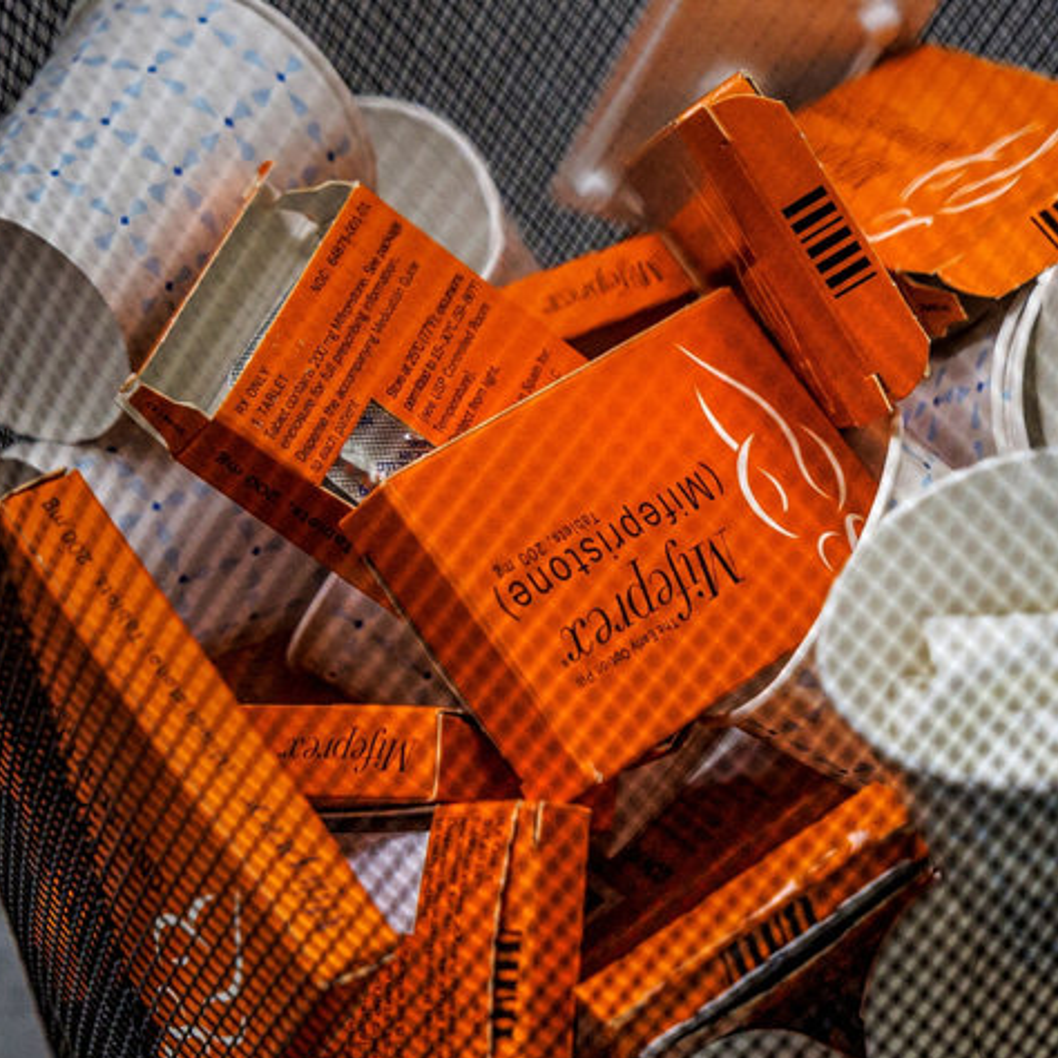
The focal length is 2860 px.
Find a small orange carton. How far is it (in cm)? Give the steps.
Pixel: (186, 809)
Endpoints: (34, 483), (293, 1045)
Size in pixels = √((293 - 34)² + (1045 - 483)²) = 619 px
Physical size ≈ 9.1 cm
Distance = focal length × physical size / size in pixels = 2860 × 9.1 / 619 = 42.0 cm
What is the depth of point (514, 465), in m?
0.42
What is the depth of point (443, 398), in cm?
43.2
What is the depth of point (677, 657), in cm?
42.3
